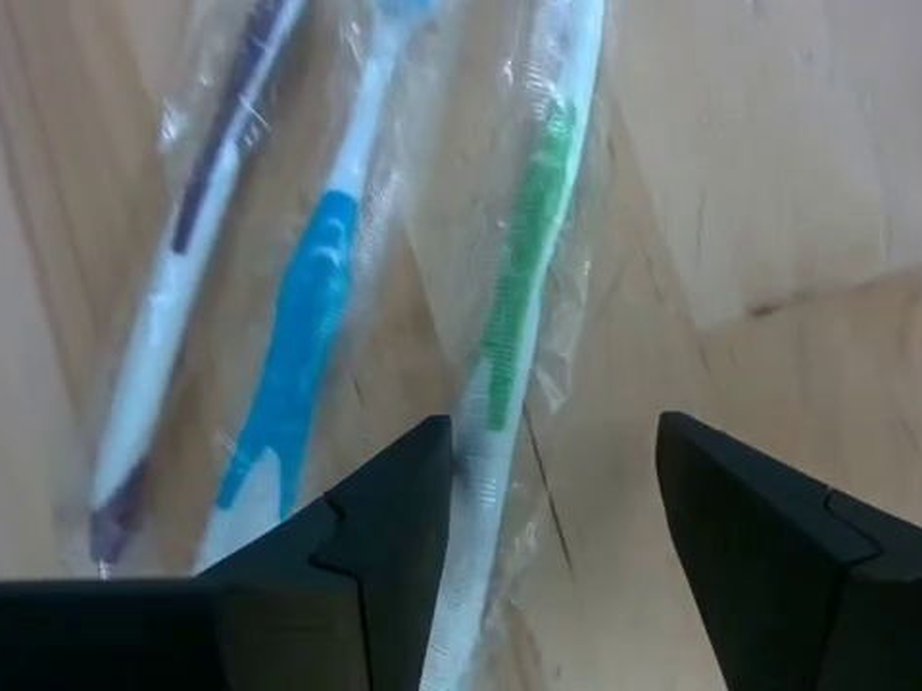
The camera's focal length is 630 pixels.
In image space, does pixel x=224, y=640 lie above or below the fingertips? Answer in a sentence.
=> Pixel x=224, y=640 appears below the fingertips in the image.
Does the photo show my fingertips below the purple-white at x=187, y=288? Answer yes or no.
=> Yes.
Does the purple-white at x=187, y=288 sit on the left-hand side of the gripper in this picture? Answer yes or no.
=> yes
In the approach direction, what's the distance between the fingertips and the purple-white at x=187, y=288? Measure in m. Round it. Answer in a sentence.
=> The axial distance from the jaws to the purple-white at x=187, y=288 is 0.02 m.
